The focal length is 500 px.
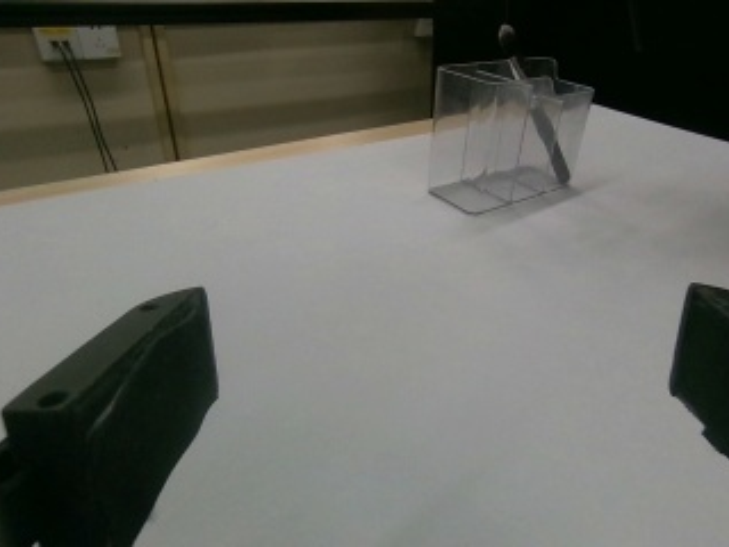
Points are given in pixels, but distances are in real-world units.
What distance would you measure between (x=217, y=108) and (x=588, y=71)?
3.375 feet

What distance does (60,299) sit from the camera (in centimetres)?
28.4

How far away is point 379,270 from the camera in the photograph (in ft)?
1.034

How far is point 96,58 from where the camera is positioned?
1.264 metres

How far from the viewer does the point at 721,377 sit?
0.258 ft

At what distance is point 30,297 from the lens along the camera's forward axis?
285mm

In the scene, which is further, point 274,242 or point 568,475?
point 274,242

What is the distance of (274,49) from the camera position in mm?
1488

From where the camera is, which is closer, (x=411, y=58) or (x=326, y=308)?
(x=326, y=308)

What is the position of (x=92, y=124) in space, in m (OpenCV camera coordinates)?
(-0.705, -0.388, 1.322)

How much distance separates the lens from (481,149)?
356 millimetres

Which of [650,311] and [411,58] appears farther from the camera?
[411,58]

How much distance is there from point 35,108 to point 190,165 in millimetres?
990

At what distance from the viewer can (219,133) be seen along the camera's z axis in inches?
60.37

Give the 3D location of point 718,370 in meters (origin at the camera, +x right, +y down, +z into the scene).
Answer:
(0.059, 0.016, 0.079)

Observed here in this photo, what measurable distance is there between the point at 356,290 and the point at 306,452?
4.54 inches

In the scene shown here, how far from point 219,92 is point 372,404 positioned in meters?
1.447
